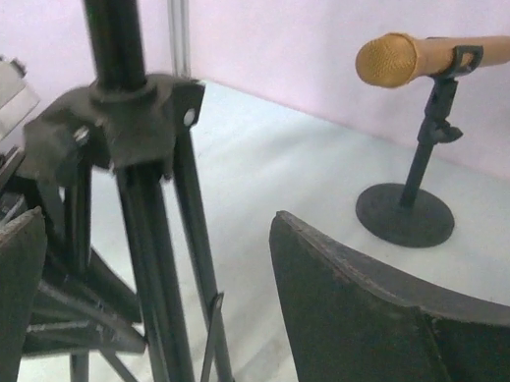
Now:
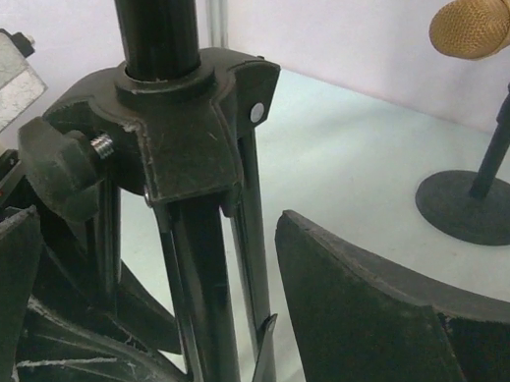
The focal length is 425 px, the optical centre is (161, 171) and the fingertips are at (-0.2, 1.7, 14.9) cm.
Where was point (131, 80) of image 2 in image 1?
[99, 92]
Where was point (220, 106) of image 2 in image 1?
[161, 110]
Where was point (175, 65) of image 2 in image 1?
[128, 81]
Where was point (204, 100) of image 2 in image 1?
[150, 105]
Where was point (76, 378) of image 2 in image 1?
[53, 343]
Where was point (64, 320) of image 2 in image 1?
[46, 285]
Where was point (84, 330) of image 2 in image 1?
[61, 296]
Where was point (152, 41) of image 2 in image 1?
[112, 64]
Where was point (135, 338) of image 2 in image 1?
[102, 303]
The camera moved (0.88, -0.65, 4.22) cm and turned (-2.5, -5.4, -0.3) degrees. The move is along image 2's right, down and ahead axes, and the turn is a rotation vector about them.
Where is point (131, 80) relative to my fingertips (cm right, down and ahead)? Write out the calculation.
Same point in image 1: (99, 92)
Lens distortion: small
Without the rotation = (99, 92) rotated by (2.5, 5.4, 0.3) degrees = (140, 73)
Parallax in x = 140 − 131 = 9 px, too small to triangulate
Estimated depth ≈ 14.7 cm
Right of the camera = (x − centre x) × depth / focal length = (131 − 161) × 14.7 / 425 = -1.0 cm
Down from the camera = (y − centre y) × depth / focal length = (80 − 171) × 14.7 / 425 = -3.1 cm
Offset = (right, down, depth) − fingertips = (-1.0, -3.1, 14.7) − (-0.2, 1.7, 14.9) = (-0.8, -4.8, -0.2) cm
Between the fingers? no
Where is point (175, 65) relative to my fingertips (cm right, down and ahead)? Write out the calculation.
Same point in image 1: (128, 81)
Lens distortion: small
Without the rotation = (128, 81) rotated by (2.5, 5.4, 0.3) degrees = (169, 62)
Parallax in x = 169 − 175 = -6 px, too small to triangulate
Estimated depth ≈ 14.0 cm
Right of the camera = (x − centre x) × depth / focal length = (175 − 161) × 14.0 / 425 = 0.5 cm
Down from the camera = (y − centre y) × depth / focal length = (65 − 171) × 14.0 / 425 = -3.5 cm
Offset = (right, down, depth) − fingertips = (0.5, -3.5, 14.0) − (-0.2, 1.7, 14.9) = (0.7, -5.2, -0.9) cm
Between the fingers? no
